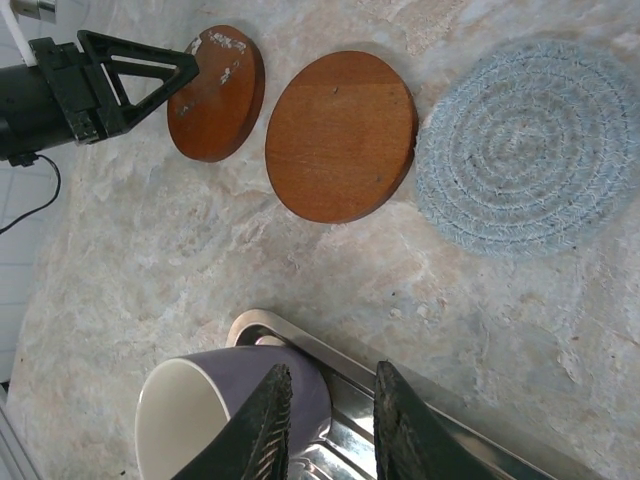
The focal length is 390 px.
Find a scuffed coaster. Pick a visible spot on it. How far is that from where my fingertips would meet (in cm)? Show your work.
Where the fingertips would meet: pixel (332, 383), depth: about 9.5 cm
Scuffed coaster: pixel (219, 95), depth: about 31.0 cm
Ahead = object depth - fingertip depth = 31.0 - 9.5 = 21.5 cm
Right of the fingertips: about -8.5 cm
Down from the fingertips: about -15.0 cm
Straight-line distance = sqrt(ahead^2 + right^2 + down^2) = sqrt(21.5^2 + (-8.5)^2 + (-15.0)^2) = 27.6 cm
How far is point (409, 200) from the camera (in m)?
0.228
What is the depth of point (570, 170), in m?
0.177
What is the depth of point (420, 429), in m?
0.062
